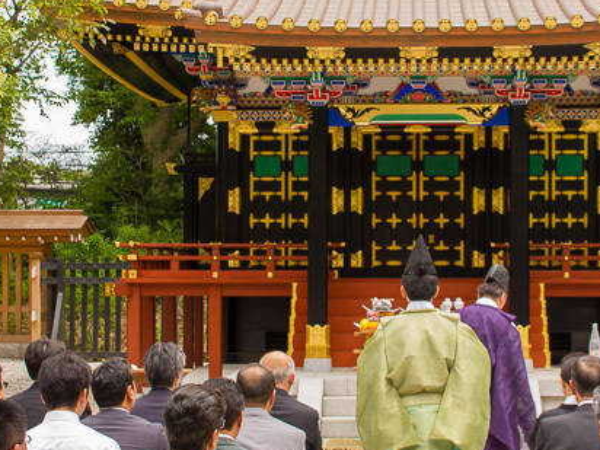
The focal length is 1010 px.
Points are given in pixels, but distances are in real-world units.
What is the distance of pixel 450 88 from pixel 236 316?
4.03 meters

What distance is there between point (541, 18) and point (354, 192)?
3358 mm

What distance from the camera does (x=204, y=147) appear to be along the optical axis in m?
22.3

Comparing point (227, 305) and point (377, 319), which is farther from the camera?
point (227, 305)

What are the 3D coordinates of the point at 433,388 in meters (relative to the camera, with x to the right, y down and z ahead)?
(0.68, 0.83, 5.19)

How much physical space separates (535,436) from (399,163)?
815 cm

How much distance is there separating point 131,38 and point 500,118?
4.38 metres

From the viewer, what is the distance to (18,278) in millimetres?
16323

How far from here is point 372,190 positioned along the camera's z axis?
12790 mm

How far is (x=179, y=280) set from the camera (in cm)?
1135

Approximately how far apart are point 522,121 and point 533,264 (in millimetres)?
2116

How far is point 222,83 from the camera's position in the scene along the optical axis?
1230 centimetres

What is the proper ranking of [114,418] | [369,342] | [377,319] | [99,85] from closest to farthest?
[114,418] → [369,342] → [377,319] → [99,85]

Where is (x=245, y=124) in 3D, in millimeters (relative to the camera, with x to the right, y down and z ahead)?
(-685, -1267, 12780)

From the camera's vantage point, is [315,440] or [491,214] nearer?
[315,440]

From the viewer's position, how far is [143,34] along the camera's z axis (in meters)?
11.1

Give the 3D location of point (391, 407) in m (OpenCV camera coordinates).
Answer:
(0.47, 0.93, 5.20)

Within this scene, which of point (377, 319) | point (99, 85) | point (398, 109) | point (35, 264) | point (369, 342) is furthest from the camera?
point (99, 85)

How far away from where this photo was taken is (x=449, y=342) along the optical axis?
5.23m

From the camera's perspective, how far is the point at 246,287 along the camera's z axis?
11539mm

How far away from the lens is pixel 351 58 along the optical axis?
11085mm

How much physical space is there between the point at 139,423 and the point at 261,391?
1.82 feet

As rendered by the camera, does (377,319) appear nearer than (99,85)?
Yes
